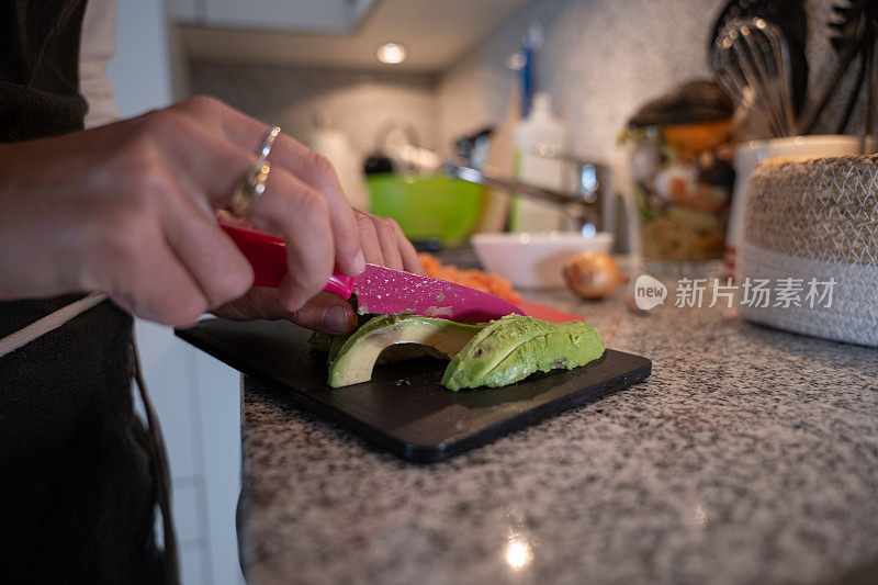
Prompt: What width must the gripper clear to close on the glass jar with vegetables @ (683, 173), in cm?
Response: Around 11.4 centimeters across.

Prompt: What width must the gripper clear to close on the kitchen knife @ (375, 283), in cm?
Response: Around 3.2 centimeters across.

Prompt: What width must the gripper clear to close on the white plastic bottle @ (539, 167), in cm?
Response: Around 7.3 centimeters across.

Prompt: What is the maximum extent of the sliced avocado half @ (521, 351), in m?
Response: Probably 0.102 meters.

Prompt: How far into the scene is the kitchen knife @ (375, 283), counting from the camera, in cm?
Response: Around 52.3 centimeters.

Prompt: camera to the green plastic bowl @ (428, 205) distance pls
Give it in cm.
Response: That's 128.8 centimeters.

